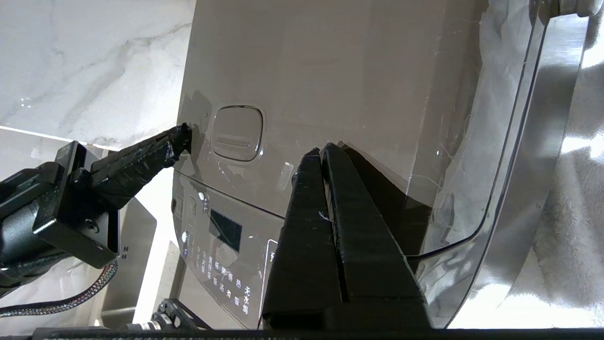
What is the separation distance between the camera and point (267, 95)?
184mm

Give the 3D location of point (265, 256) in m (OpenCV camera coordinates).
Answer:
(-0.019, 0.048, 0.167)

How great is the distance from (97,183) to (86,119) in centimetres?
51.6

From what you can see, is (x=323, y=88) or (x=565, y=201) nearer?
(x=323, y=88)

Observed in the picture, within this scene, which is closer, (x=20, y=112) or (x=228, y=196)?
(x=228, y=196)

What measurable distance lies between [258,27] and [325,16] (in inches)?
2.38

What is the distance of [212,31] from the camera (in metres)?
0.247

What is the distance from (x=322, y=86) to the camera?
0.152m

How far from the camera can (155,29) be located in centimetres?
68.1

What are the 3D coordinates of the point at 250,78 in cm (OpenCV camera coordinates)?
(-3.3, -6.0, 19.9)

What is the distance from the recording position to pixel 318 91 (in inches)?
6.06

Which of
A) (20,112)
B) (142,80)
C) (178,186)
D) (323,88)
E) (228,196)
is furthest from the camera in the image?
(142,80)

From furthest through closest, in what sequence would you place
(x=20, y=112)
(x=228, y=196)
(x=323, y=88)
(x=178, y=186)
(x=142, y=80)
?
(x=142, y=80), (x=20, y=112), (x=178, y=186), (x=228, y=196), (x=323, y=88)

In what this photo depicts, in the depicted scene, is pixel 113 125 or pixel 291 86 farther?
pixel 113 125

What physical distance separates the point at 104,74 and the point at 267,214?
649 mm

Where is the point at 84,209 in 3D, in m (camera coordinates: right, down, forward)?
(-0.148, 0.027, 0.207)

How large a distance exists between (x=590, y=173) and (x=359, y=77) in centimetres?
18.9

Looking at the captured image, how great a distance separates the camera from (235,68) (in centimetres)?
21.4

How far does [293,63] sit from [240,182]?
0.079 meters

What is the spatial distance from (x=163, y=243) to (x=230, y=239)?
0.698 m

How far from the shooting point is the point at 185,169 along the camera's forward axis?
249 millimetres

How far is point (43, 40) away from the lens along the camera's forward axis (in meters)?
0.564

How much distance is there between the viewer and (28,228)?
196mm
